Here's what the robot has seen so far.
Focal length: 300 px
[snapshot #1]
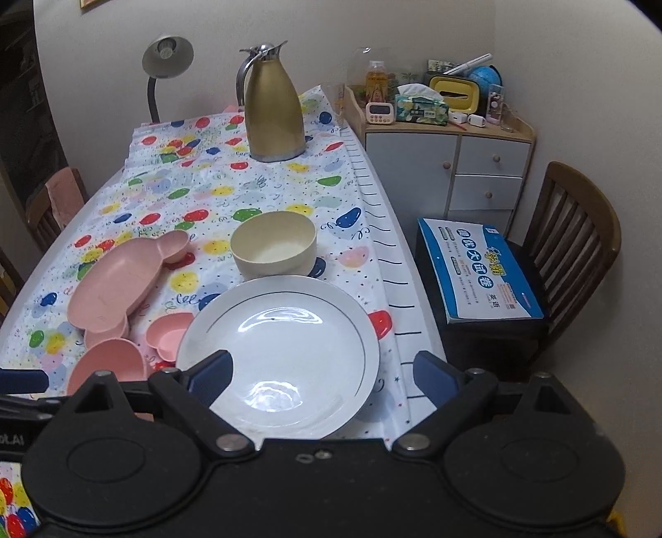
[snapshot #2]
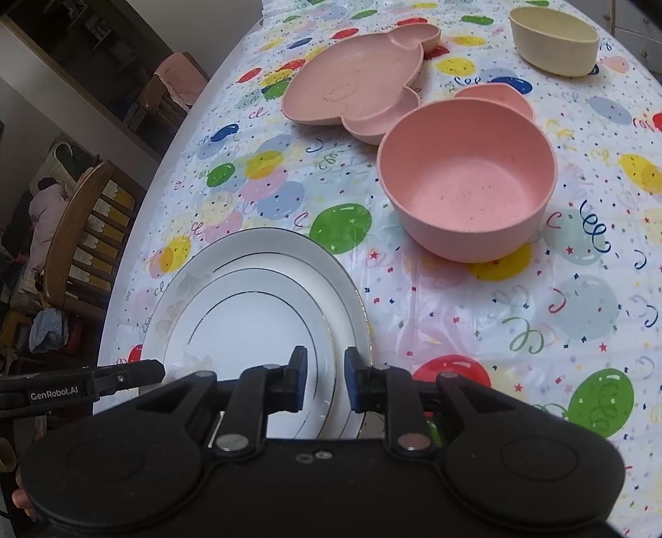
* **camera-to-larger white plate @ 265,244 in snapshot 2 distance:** 23.0 cm
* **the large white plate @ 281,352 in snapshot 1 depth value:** 32.8 cm
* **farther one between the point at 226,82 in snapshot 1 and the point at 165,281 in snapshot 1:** The point at 226,82 in snapshot 1
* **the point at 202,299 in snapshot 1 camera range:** 39.3 cm
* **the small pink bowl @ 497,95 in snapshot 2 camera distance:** 21.7 cm
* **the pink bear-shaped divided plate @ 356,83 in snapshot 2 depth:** 31.5 cm
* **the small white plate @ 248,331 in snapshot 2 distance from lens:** 22.5 cm
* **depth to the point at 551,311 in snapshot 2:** 15.3 cm
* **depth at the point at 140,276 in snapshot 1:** 42.7 cm
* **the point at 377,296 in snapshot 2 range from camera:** 20.6 cm
